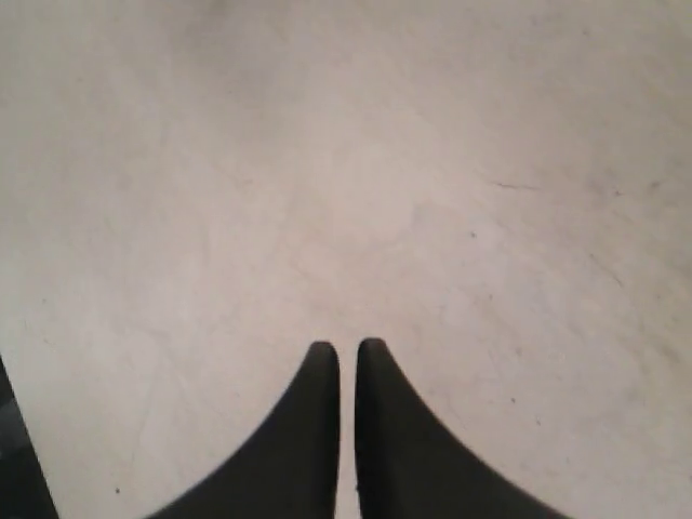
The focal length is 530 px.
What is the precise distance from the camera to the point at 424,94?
0.515 ft

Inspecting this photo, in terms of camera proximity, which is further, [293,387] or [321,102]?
[321,102]

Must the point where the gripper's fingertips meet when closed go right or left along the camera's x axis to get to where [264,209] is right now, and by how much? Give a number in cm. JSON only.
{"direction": "left", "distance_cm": 3.0}

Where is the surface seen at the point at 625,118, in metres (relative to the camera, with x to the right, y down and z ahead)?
(0.066, -0.028, 0.126)

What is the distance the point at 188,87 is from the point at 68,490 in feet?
0.785

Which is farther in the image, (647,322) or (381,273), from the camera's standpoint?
(381,273)

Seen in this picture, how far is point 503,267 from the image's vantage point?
5.71 inches

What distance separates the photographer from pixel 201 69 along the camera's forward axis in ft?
0.715

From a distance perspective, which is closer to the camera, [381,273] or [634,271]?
[634,271]

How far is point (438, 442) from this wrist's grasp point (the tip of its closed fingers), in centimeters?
4.5

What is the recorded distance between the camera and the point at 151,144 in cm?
24.3

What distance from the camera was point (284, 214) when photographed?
19.3 centimetres

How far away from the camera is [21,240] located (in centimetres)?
33.3

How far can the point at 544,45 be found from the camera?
0.136 meters

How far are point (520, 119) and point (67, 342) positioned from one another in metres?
0.271

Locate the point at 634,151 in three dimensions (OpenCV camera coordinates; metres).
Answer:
(0.067, -0.020, 0.125)

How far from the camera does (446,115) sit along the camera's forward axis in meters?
0.153

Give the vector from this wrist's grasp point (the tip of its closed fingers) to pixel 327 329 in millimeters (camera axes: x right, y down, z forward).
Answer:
(-5, 0, 64)

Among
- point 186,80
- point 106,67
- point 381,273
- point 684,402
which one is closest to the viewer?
point 684,402

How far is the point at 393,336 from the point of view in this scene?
6.60 inches

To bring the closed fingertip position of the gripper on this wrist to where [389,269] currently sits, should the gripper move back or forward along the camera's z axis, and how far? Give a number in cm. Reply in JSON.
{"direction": "forward", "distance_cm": 4.7}

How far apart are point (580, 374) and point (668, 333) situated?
2.3cm

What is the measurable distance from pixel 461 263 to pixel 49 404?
0.280 metres

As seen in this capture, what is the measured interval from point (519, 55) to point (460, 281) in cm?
6.3

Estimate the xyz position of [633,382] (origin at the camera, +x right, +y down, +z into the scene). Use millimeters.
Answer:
(68, 34, 127)

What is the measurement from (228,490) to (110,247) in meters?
0.230

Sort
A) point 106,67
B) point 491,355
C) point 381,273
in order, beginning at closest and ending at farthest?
point 491,355 → point 381,273 → point 106,67
